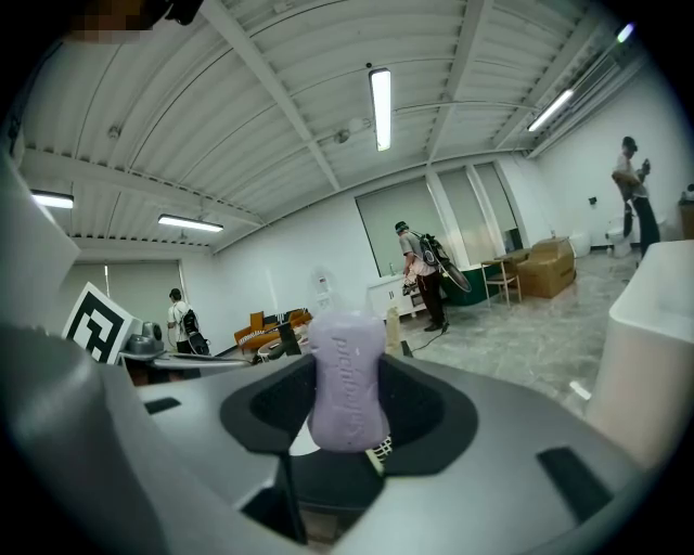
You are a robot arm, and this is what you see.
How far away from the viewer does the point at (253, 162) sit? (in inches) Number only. 67.4
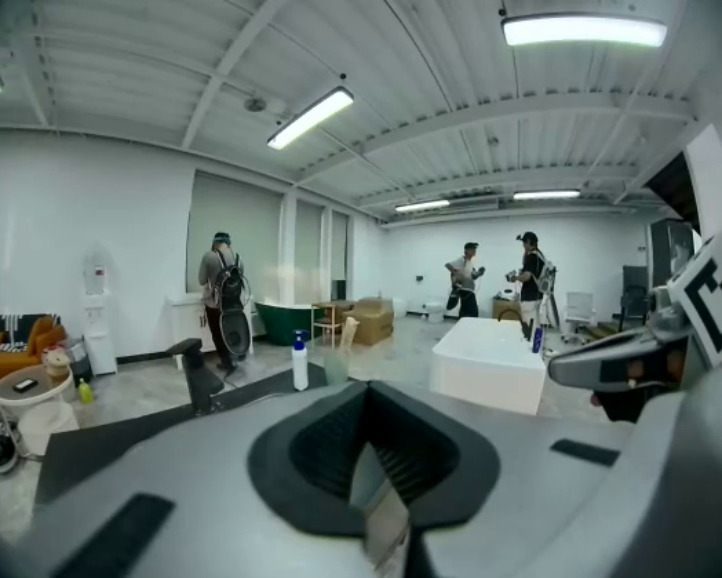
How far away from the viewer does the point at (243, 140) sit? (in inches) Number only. 85.1
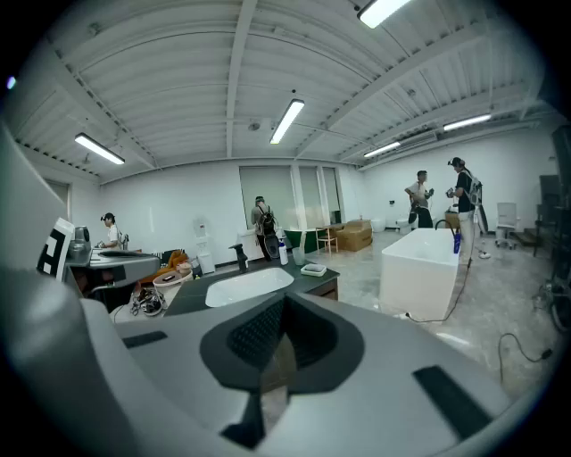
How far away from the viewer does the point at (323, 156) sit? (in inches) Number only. 153.6
